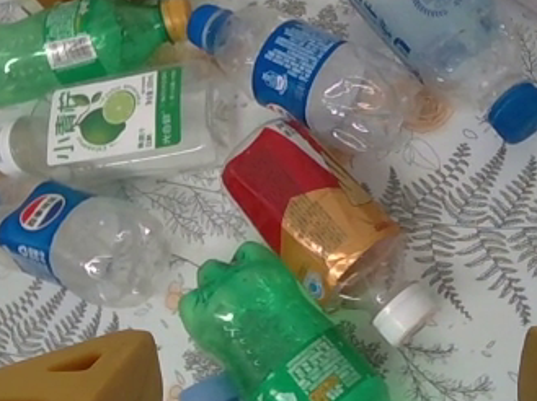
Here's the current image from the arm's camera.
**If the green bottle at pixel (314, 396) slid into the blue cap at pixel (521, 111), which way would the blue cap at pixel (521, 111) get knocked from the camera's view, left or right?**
right

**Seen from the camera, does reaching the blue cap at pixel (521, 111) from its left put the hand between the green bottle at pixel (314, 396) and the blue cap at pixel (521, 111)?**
yes

